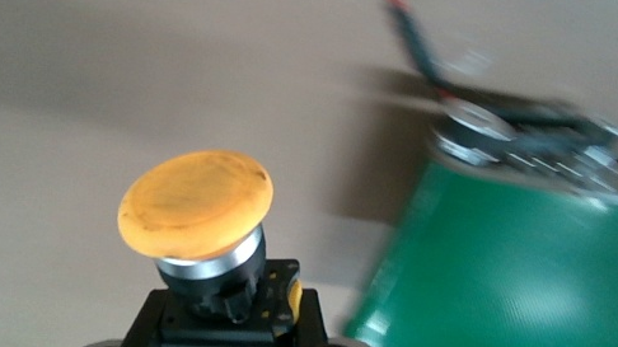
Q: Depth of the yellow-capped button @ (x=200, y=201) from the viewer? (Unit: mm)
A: 120 millimetres
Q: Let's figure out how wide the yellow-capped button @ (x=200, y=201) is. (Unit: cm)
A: 3.7 centimetres
